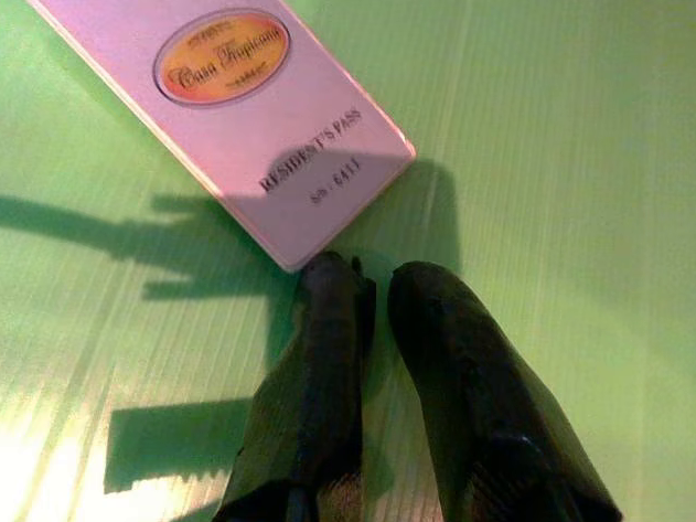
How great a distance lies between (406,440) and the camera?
104 mm

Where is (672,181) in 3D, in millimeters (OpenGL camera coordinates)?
(109, 27, -148)

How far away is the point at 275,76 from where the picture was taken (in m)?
0.097

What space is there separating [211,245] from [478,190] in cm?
7.2

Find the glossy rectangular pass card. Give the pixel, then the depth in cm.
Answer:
(234, 118), 10.2 cm

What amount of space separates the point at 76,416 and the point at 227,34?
0.276 feet

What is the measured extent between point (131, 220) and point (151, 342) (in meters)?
0.026

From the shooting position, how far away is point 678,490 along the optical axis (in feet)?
0.388

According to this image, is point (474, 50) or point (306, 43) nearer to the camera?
point (306, 43)

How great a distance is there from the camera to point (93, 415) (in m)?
0.085

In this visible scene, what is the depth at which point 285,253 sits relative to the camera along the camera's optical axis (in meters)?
0.102

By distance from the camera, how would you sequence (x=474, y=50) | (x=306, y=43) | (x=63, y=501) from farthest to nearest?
(x=474, y=50) → (x=306, y=43) → (x=63, y=501)

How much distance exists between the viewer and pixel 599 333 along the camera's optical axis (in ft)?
0.409

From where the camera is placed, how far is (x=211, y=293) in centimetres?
10.0

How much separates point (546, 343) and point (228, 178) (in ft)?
0.293

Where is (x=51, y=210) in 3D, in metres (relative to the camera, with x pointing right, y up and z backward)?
(-0.061, 0.010, -0.092)

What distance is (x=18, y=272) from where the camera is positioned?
0.088 metres
